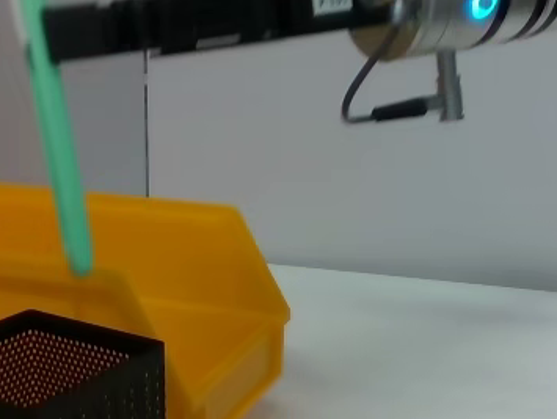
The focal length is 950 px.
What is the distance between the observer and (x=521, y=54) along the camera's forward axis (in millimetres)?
798

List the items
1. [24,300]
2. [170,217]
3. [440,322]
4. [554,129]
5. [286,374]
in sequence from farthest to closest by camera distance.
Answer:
[554,129] > [440,322] > [286,374] > [170,217] > [24,300]

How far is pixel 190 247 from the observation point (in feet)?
1.813

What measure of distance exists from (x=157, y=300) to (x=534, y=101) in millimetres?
398

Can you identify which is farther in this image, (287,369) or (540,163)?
(540,163)

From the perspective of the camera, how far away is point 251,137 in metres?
0.859

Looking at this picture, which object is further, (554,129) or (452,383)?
(554,129)

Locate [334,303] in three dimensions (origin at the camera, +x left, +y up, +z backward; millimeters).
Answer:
(-46, -76, -767)

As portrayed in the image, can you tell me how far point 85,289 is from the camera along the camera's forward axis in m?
0.429

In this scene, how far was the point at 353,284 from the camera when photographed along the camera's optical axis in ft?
2.674

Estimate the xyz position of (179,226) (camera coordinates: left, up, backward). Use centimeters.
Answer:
(5.7, -1.0, -55.3)

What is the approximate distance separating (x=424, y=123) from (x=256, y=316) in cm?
33.9

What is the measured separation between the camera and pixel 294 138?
85.2cm

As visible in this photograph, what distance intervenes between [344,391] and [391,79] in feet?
1.071

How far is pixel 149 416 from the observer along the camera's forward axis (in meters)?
0.356

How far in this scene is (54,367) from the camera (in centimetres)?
39.3

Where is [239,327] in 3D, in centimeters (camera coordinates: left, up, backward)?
(2.3, -6.8, -54.7)

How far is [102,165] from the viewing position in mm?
798

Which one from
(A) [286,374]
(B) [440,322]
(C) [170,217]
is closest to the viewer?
(C) [170,217]

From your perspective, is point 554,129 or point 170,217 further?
point 554,129

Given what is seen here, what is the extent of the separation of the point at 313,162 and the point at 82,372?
49.2cm

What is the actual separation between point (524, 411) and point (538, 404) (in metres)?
0.018

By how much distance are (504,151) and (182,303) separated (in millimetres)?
372
